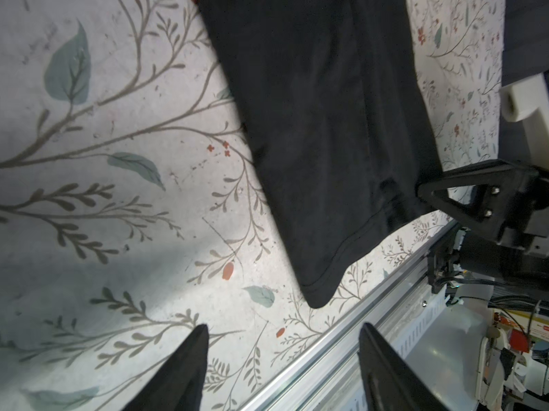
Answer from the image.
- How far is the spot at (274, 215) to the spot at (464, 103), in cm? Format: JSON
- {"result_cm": 39.8}
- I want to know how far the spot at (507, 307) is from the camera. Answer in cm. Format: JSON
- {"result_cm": 57.3}
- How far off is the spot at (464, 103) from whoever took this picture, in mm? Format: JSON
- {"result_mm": 361}
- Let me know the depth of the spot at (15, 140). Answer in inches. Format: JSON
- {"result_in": 3.7}
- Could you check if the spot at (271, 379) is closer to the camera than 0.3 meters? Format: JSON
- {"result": true}
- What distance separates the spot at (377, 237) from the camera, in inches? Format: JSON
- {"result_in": 8.5}
